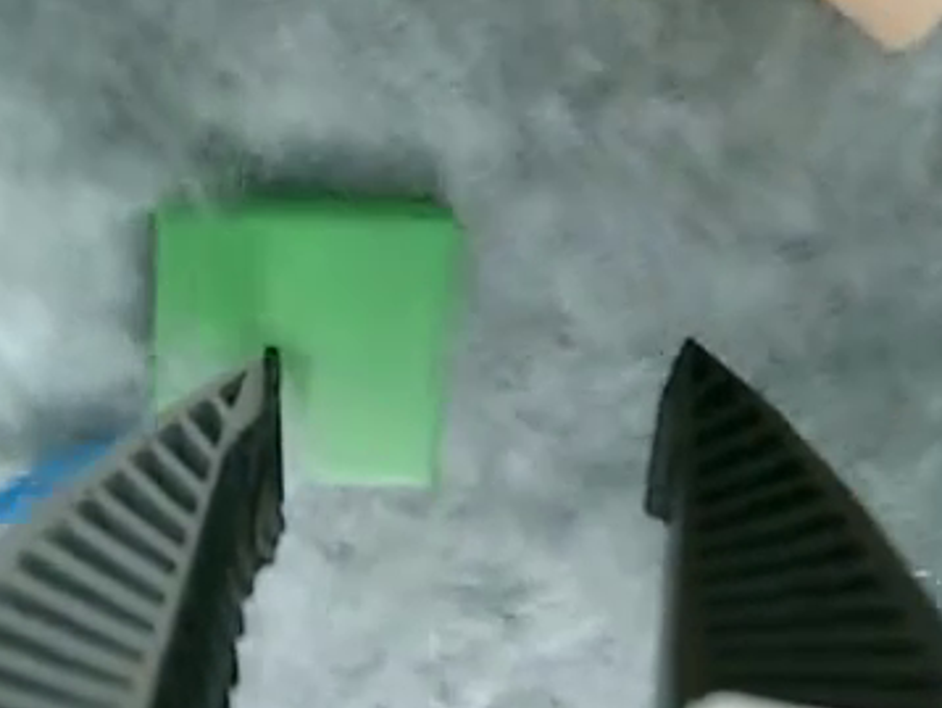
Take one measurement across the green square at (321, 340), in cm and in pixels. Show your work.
Real size ≈ 3.7 cm
Endpoints: (152, 335), (447, 344)
Apparent size = √((447 − 152)² + (344 − 335)²) = 295 px
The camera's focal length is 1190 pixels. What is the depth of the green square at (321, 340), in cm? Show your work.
Depth = focal length × real size ÷ apparent size = 1190 × 3.7 ÷ 295 = 14.9 cm
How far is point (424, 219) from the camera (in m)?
0.144
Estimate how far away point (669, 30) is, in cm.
14.3
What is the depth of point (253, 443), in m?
0.115
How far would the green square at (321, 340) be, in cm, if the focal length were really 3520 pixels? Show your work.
Depth = focal length × real size ÷ apparent size = 3520 × 3.7 ÷ 295 = 44.1 cm
